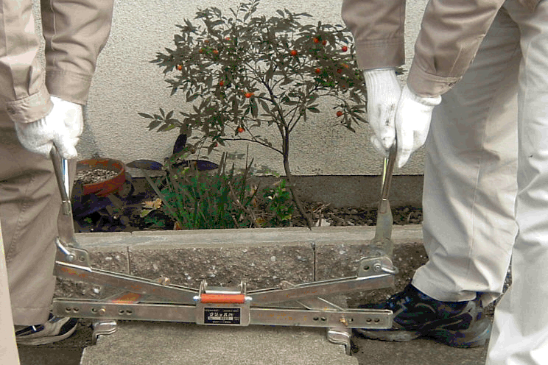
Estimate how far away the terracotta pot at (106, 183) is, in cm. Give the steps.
Edges: (75, 177), (126, 177)
Physical size ≈ 23.0 cm
Apparent size = 126 - 75 = 51 px
Focal length ≈ 780 px
Distance from the camera = focal length · physical size / apparent size = 780 · 23.0 / 51 = 351.8 cm
